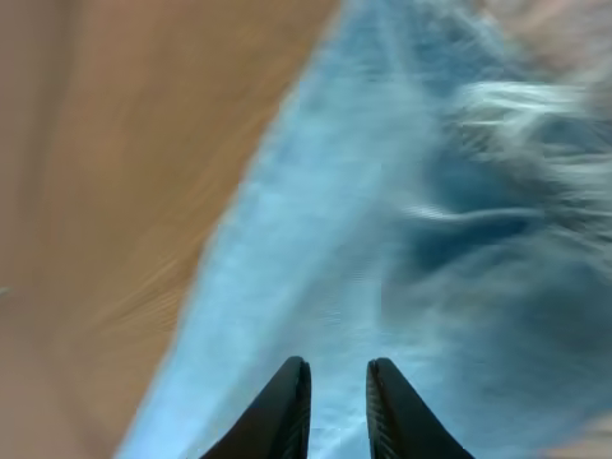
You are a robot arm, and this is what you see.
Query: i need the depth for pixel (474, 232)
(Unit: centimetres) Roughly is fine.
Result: About 12 centimetres
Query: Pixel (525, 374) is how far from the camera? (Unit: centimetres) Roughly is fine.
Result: About 12 centimetres
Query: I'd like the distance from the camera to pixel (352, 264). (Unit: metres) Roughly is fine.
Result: About 0.16 metres
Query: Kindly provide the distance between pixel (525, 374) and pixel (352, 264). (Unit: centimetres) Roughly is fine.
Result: About 7 centimetres
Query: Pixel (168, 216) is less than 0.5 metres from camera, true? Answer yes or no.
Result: Yes
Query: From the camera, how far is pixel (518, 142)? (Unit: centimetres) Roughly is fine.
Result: About 10 centimetres
